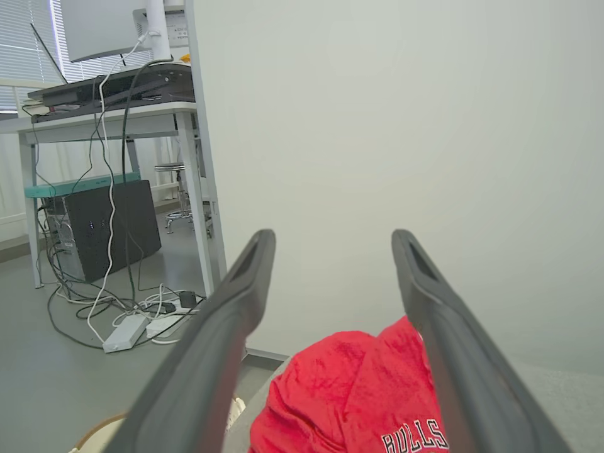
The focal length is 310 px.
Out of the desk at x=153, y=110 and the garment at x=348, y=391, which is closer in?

the garment

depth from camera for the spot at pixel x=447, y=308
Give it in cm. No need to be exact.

7 centimetres

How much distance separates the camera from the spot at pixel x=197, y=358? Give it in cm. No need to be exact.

7 centimetres

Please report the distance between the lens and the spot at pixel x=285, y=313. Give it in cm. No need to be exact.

87 centimetres

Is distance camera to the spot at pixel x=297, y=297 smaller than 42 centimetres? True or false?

false

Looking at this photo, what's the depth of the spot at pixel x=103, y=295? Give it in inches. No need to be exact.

63 inches

